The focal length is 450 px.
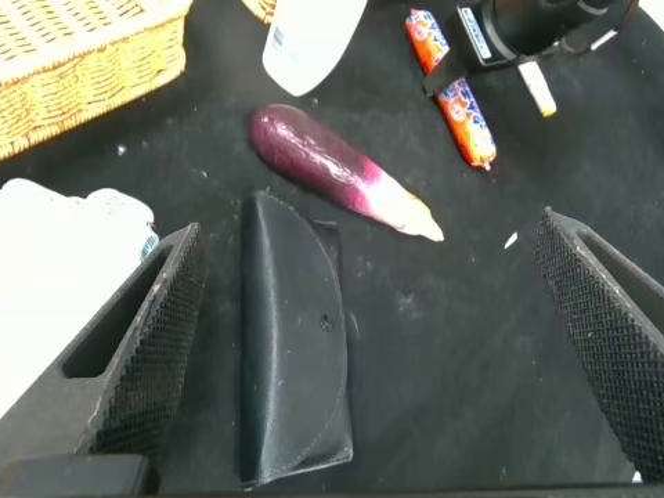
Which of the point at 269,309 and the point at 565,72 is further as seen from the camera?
the point at 565,72

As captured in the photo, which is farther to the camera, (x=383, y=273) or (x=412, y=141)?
(x=412, y=141)

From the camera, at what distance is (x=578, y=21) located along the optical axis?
12.11 inches

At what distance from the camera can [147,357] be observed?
84 millimetres

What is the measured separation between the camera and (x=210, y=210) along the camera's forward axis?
311mm

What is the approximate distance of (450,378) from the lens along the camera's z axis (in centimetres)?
32.5

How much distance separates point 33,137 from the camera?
0.925ft

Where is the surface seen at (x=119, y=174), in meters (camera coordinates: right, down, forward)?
(-0.142, -0.050, 0.299)

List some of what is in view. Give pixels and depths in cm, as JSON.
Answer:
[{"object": "case", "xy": [295, 345], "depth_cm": 26.0}]

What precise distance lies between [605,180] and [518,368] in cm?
24.5

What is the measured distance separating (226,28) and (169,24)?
3.73 inches

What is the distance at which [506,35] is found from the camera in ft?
1.103

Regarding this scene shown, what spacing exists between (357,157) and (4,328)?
23.7cm

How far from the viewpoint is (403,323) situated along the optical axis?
1.079 feet

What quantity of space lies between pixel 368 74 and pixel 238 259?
0.218m

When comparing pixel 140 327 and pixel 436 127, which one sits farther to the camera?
pixel 436 127

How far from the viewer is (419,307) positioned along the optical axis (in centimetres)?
33.8

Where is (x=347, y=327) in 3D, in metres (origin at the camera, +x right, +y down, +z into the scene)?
(0.011, 0.055, 0.314)
